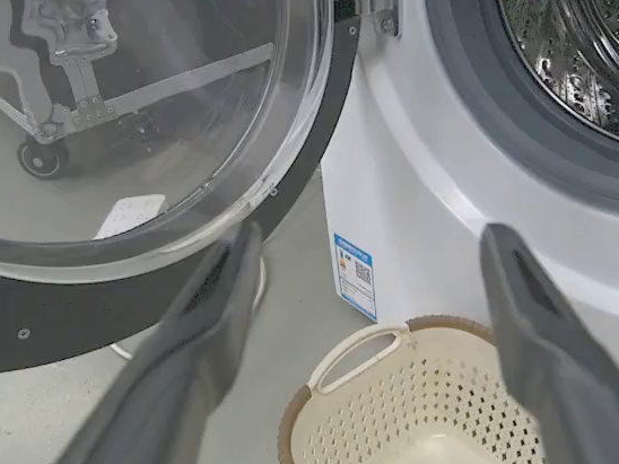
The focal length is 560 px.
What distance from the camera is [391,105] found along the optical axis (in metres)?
0.521

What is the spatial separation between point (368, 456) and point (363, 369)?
4.49 inches

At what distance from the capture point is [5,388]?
75.8 cm

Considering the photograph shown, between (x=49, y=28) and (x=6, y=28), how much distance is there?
0.075ft

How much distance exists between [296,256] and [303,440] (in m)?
0.428

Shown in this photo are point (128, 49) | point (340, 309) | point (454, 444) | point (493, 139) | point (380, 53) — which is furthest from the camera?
point (340, 309)

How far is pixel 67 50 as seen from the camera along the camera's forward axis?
1.147 ft

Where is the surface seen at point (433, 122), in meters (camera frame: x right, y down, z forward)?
(0.114, -0.101, 0.500)

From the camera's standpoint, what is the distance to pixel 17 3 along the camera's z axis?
12.87 inches

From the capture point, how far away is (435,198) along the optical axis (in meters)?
0.516

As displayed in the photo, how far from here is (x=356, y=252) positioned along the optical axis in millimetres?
669

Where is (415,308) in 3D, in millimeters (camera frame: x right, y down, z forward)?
(120, 87, 622)

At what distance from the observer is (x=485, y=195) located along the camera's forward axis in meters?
0.489

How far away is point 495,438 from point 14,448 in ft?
1.806

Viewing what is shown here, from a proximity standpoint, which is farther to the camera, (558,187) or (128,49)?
(558,187)

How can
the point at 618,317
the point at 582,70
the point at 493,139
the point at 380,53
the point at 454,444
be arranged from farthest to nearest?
the point at 582,70
the point at 454,444
the point at 380,53
the point at 493,139
the point at 618,317

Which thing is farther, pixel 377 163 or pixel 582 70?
pixel 582 70

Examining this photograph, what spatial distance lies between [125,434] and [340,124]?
0.532 meters

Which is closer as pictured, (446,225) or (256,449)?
(446,225)

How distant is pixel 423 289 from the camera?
1.954ft

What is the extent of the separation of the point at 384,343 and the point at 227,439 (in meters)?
0.225

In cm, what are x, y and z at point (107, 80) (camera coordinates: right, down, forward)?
(-13.1, -9.9, 36.7)

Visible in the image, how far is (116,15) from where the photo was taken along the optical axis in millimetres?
357
